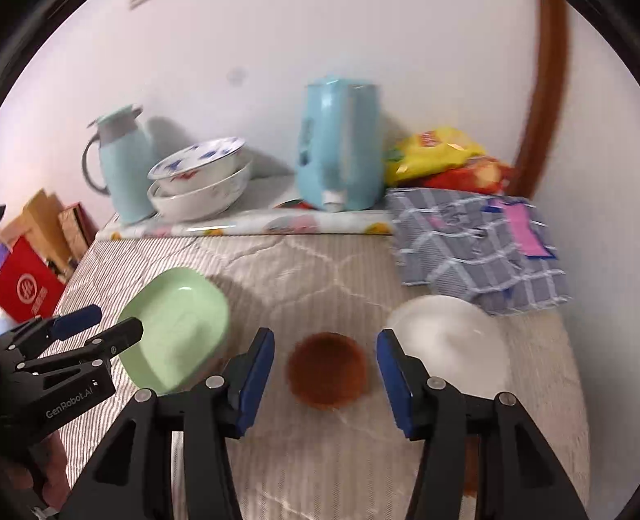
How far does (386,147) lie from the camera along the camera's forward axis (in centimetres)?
44.4

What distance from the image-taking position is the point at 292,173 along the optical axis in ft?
1.682

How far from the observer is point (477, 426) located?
56mm

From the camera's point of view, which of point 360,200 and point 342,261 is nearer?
point 342,261

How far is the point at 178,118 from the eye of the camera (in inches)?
16.22

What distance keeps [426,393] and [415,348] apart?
0.164 m

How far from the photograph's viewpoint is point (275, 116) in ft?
1.396

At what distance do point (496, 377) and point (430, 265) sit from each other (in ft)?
0.453

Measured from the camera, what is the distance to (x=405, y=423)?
6.4 centimetres

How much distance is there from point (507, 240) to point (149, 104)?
0.715 m

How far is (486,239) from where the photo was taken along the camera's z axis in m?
0.290

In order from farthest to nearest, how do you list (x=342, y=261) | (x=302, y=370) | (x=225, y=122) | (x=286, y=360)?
(x=225, y=122), (x=342, y=261), (x=286, y=360), (x=302, y=370)

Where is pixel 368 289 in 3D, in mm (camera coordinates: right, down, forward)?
(58, 36, 299)

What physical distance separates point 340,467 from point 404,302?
0.197 m

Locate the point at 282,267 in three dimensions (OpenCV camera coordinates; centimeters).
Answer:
(-4.9, 1.0, 32.9)

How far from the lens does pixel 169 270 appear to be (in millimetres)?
276

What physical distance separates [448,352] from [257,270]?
25.1 centimetres

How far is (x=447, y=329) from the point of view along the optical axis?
219 millimetres

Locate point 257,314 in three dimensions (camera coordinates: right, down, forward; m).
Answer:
(-0.073, 0.063, 0.281)

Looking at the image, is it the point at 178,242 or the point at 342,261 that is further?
the point at 178,242

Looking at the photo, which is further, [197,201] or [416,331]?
[197,201]

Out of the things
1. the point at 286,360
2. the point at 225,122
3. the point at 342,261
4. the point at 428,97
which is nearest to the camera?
the point at 286,360

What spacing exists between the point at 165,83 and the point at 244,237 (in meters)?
0.393
